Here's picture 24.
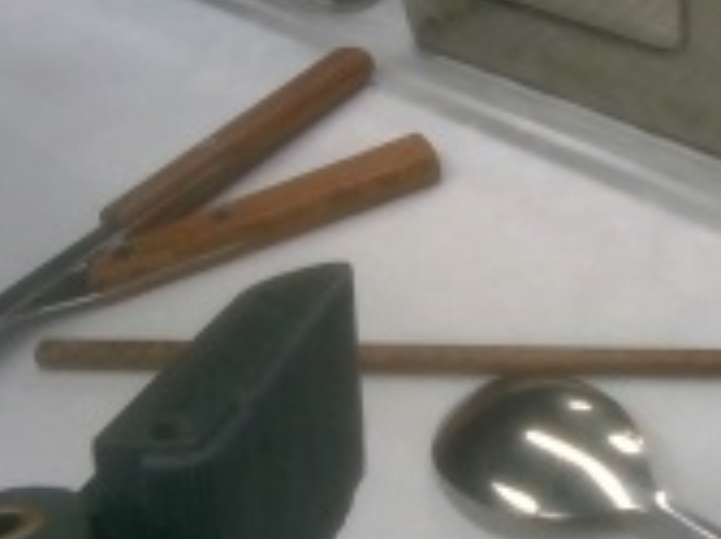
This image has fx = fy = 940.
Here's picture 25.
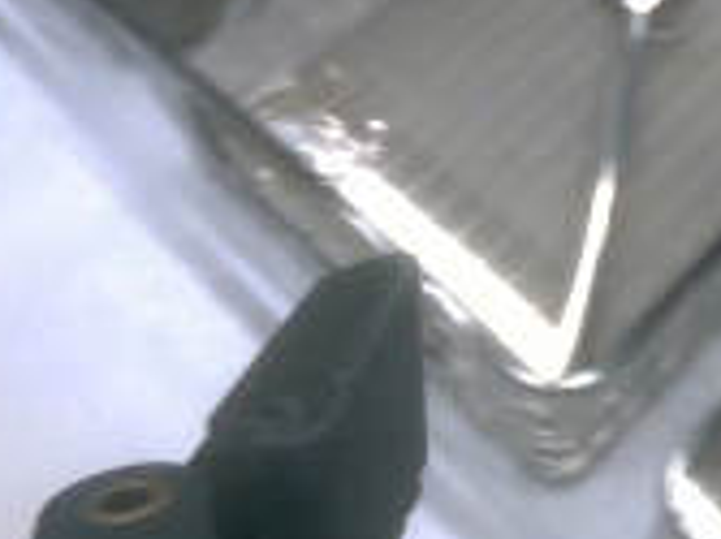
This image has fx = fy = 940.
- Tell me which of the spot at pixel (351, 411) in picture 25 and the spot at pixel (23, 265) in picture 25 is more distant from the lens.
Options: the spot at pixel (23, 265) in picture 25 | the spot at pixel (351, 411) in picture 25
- the spot at pixel (23, 265) in picture 25
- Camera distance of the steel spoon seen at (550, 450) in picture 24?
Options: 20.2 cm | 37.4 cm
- 20.2 cm
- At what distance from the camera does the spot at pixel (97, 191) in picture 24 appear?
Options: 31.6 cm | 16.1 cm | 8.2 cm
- 31.6 cm
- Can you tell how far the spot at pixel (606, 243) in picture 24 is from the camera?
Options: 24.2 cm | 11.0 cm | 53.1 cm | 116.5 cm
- 24.2 cm
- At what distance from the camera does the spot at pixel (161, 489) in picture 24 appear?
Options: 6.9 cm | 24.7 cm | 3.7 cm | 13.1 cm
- 6.9 cm
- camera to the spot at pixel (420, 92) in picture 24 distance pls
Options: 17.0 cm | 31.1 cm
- 31.1 cm
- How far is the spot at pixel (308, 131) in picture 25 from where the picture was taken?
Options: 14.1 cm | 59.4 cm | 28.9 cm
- 28.9 cm
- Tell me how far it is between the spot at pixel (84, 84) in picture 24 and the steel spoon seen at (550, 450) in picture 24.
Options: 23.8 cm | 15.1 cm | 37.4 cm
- 23.8 cm
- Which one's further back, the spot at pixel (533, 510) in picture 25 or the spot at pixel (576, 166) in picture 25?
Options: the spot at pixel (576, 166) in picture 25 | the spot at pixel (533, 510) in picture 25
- the spot at pixel (576, 166) in picture 25
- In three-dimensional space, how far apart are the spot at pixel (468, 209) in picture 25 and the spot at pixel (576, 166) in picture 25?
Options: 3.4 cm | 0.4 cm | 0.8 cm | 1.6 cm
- 3.4 cm
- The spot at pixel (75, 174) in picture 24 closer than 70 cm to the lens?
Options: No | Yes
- Yes
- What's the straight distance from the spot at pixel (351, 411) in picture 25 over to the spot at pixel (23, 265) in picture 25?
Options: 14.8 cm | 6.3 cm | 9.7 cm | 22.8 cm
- 22.8 cm
